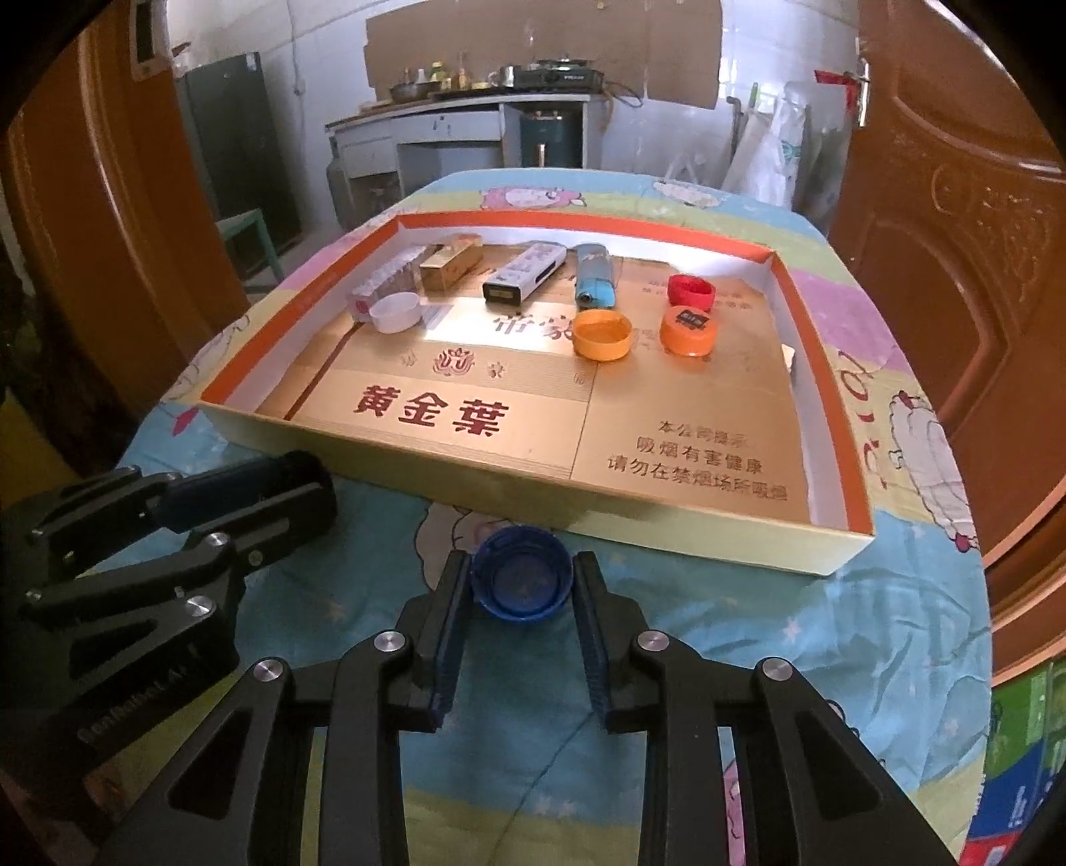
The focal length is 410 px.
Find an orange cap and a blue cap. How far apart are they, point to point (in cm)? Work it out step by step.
Orange cap: at (686, 332), depth ≈ 18.7 cm
Blue cap: at (524, 572), depth ≈ 12.5 cm
Gap across the image ≈ 12.7 cm
Depth gap = 18.7 - 12.5 = 6.2 cm
Distance = √(gap across the image² + depth gap²) = √(12.7² + 6.2²) = 14.1 cm
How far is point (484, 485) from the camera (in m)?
0.14
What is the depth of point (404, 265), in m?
0.25
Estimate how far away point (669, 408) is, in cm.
17.7
